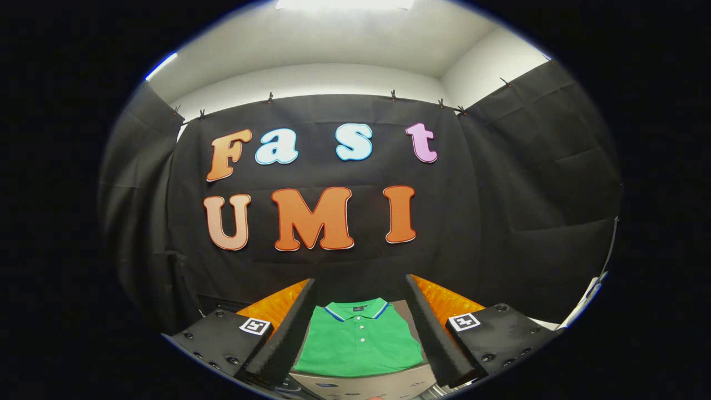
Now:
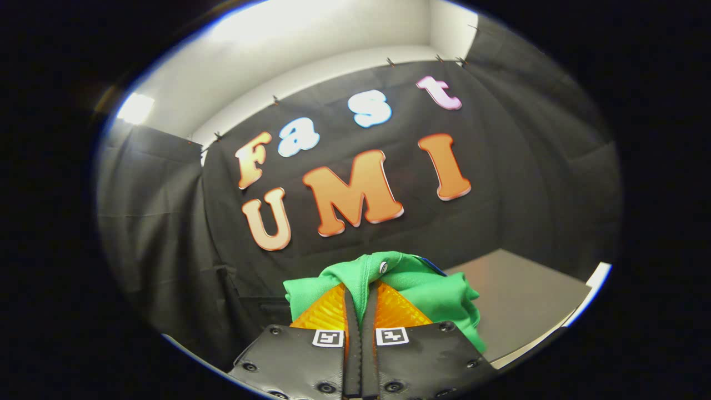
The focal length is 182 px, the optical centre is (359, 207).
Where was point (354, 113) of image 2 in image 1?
[338, 143]
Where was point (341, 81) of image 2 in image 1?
[339, 101]
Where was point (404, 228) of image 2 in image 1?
[349, 258]
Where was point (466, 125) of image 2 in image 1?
[432, 179]
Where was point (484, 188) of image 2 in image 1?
[426, 239]
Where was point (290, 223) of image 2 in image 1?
[249, 230]
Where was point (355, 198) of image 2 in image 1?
[315, 225]
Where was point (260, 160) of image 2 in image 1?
[234, 157]
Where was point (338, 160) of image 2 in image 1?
[309, 185]
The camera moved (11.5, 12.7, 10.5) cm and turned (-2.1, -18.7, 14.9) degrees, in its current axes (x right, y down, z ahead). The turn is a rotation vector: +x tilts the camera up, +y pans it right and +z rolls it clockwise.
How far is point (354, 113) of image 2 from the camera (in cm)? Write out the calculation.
Match in image 1: (338, 143)
Lens distortion: too large to triangulate
Depth ≈ 87.9 cm
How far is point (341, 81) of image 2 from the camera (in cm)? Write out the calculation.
Match in image 1: (339, 101)
Lens distortion: too large to triangulate
Depth ≈ 95.7 cm
